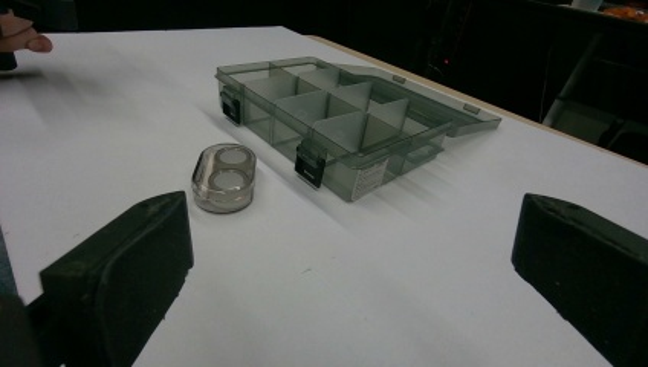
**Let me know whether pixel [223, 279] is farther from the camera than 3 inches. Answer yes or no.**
yes

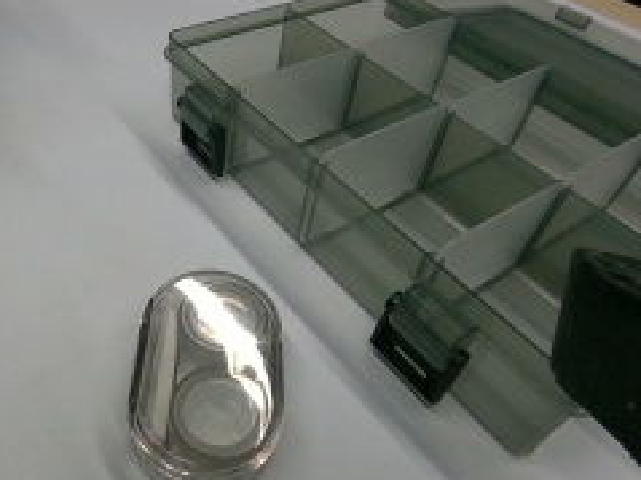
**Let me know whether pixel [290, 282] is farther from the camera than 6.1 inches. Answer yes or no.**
yes

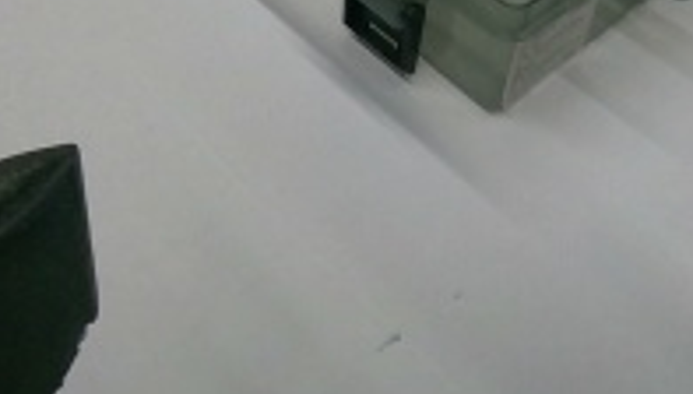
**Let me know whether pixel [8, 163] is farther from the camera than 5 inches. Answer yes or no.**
no

